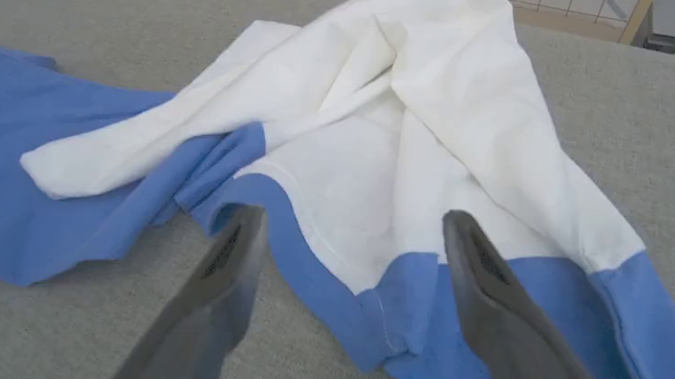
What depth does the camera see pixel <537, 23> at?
around 80.2 cm
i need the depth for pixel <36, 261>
around 21.9 cm
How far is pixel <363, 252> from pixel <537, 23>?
around 76.7 cm
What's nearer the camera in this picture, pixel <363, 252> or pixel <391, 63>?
pixel <363, 252>
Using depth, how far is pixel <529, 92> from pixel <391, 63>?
around 7.7 cm
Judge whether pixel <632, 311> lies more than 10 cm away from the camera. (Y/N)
Y
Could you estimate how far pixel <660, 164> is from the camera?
around 23.3 cm
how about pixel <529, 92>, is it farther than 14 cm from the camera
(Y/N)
Y
